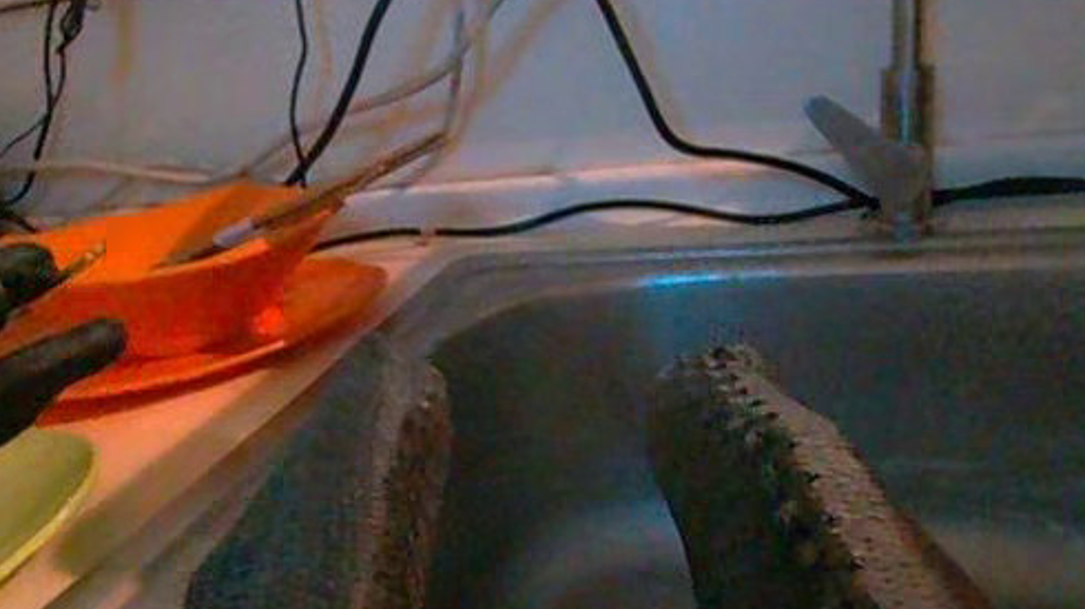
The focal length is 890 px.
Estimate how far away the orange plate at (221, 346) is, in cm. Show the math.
Actual size ≈ 16.8 cm
Opposite edges: (98, 413), (371, 266)
Apparent size = √((371 − 98)² + (413 − 266)²) = 310 px
Distance from the camera = focal length × actual size ÷ apparent size = 890 × 16.8 ÷ 310 = 48.2 cm
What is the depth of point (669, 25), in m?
0.522
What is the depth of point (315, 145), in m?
0.565
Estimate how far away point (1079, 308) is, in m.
0.426
